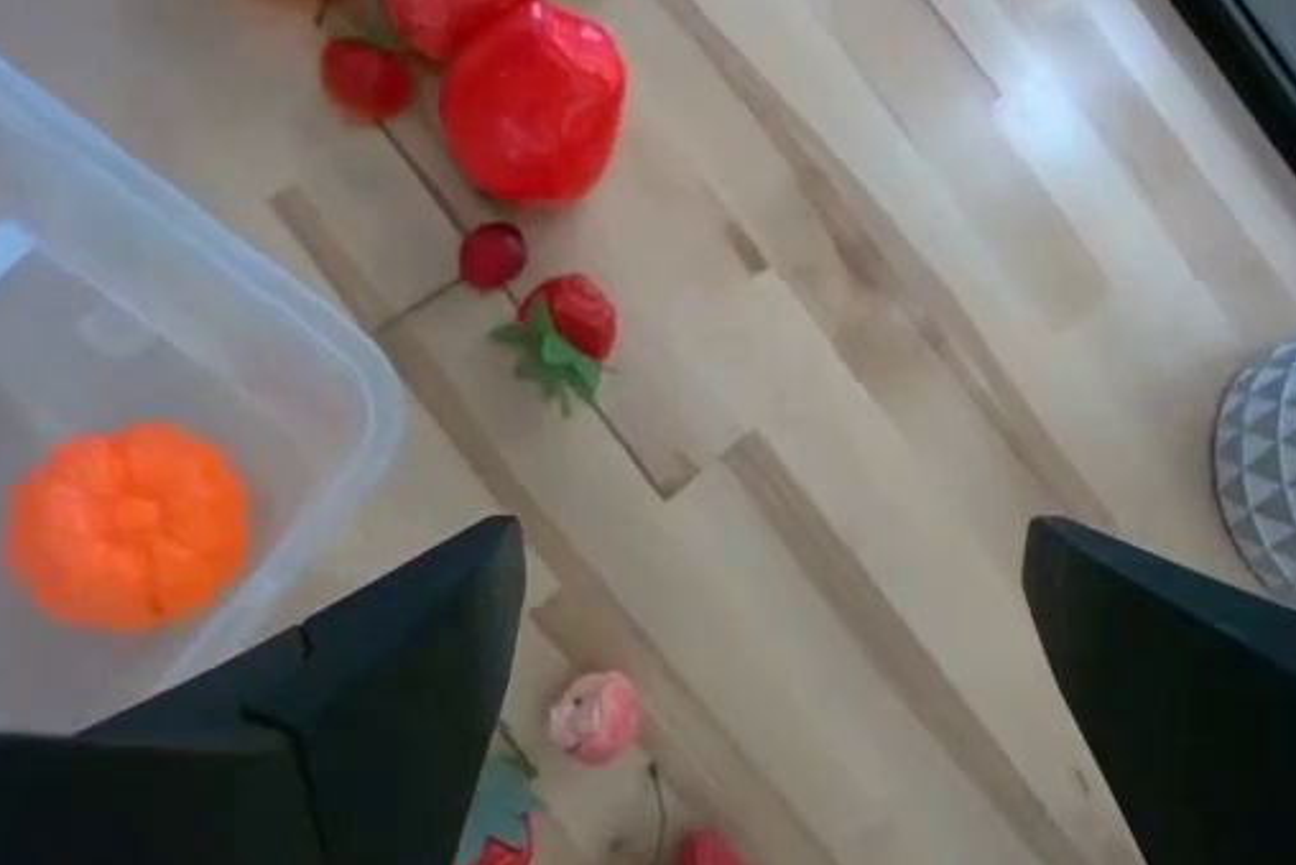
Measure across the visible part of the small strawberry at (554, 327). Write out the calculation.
Actual size ≈ 3.2 cm
Endpoints: (524, 299), (601, 370)
Size in the image = √((601 − 524)² + (370 − 299)²) = 105 px
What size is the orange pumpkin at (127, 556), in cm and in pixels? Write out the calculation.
Actual size ≈ 5.0 cm
Endpoints: (127, 429), (127, 631)
Size in the image = 631 − 429 = 202 px
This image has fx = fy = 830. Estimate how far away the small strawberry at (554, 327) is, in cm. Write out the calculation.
Depth = focal length × actual size ÷ size in the image = 830 × 3.2 ÷ 105 = 25.3 cm
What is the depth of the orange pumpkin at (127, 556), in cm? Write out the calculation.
Depth = focal length × actual size ÷ size in the image = 830 × 5.0 ÷ 202 = 20.5 cm
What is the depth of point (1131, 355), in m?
0.359
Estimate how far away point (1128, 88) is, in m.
0.392
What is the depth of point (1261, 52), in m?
0.402
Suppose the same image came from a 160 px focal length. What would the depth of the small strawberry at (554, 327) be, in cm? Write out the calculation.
Depth = focal length × actual size ÷ size in the image = 160 × 3.2 ÷ 105 = 4.9 cm
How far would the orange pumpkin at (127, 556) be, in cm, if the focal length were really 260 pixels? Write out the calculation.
Depth = focal length × actual size ÷ size in the image = 260 × 5.0 ÷ 202 = 6.4 cm
